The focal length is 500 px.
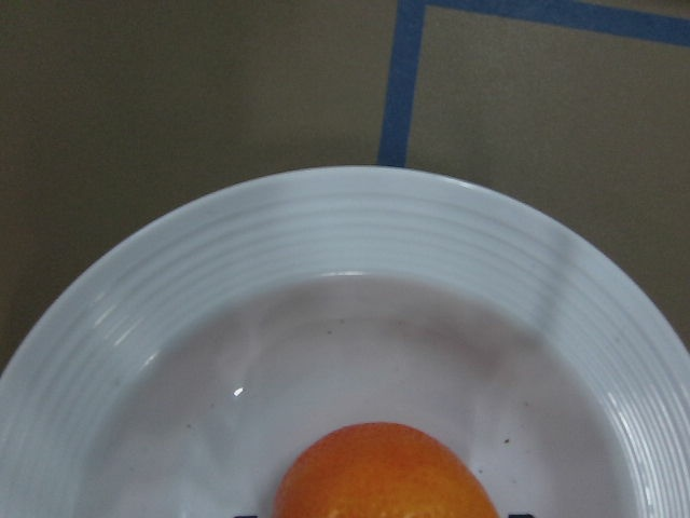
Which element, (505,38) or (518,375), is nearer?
(518,375)

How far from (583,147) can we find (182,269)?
0.16 m

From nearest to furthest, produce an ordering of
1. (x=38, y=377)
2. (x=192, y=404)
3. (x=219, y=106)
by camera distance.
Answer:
1. (x=38, y=377)
2. (x=192, y=404)
3. (x=219, y=106)

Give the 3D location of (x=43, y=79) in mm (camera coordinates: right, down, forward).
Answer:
(-116, -70, 191)

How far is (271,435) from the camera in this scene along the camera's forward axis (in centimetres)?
17.7

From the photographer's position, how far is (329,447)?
16.3cm

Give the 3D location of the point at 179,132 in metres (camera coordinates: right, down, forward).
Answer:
(-0.064, -0.050, 0.194)

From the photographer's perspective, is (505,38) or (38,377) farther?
(505,38)

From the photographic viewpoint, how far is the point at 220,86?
7.72 inches

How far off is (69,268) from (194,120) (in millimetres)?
73

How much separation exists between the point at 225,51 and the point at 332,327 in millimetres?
115

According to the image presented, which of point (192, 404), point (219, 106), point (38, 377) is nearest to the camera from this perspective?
point (38, 377)

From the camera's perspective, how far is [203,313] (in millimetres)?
166

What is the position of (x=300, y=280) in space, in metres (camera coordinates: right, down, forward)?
(-0.015, 0.006, 0.168)

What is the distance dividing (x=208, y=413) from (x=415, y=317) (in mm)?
79

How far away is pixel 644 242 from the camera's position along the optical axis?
204mm

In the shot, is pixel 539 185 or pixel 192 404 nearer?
pixel 192 404

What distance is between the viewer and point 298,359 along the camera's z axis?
0.583 feet

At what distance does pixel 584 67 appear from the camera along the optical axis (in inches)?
8.04

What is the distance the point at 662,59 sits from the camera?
0.20 m

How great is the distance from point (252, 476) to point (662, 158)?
0.20 metres

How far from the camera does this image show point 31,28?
0.19m

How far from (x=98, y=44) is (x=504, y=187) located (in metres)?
0.17
